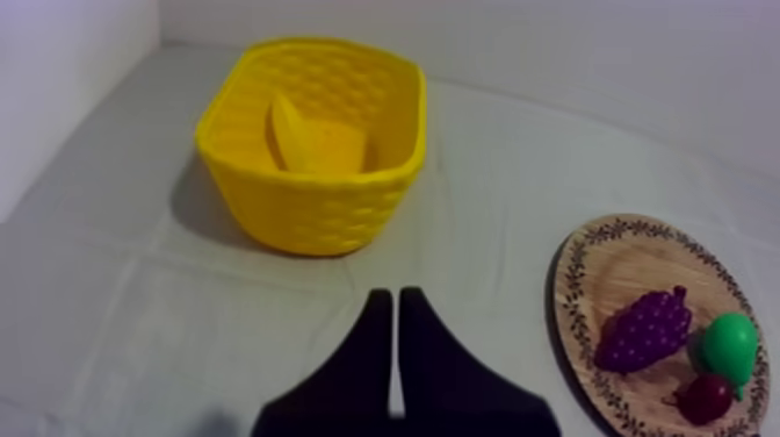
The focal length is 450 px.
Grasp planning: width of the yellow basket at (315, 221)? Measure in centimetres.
About 18.4 centimetres, judging by the image.
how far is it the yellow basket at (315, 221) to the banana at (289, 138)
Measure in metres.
I get 0.181 metres.
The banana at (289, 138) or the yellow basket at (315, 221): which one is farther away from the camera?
The more distant is the banana.
